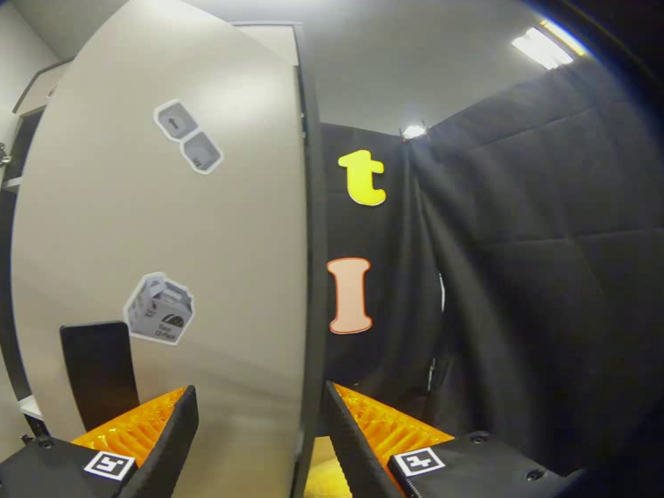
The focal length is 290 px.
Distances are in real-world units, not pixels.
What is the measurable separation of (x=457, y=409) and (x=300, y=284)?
2.980ft

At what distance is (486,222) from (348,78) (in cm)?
100.3

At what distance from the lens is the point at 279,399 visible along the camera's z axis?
0.237m

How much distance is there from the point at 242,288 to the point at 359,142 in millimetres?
1036

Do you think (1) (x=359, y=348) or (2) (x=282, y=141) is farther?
(1) (x=359, y=348)

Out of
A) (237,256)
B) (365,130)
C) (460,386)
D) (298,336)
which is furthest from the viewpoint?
(365,130)

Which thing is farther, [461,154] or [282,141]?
[461,154]

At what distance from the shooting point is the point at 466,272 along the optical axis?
86.4 cm

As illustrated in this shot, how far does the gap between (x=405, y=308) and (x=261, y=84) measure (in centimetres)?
93.7

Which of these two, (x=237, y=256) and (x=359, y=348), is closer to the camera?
(x=237, y=256)

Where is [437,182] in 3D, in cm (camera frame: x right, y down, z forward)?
(41.3, -28.6, 99.2)

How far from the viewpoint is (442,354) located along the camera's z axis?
90.3 cm

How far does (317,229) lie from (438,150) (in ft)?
3.061

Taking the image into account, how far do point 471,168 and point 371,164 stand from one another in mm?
407

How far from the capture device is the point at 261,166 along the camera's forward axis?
240mm

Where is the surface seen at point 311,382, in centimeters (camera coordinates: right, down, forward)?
(-1.4, 15.5, 25.8)

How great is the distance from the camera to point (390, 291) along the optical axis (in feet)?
3.319

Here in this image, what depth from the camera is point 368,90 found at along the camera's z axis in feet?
3.851

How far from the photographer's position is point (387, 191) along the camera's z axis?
1.077m

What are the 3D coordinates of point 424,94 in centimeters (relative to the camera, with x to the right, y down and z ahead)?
(48.0, -79.6, 106.8)

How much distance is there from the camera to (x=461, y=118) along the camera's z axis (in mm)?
849

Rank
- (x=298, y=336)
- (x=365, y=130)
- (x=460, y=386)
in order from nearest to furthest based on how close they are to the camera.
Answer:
(x=298, y=336), (x=460, y=386), (x=365, y=130)

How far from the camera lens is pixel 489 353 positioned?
71.6 cm
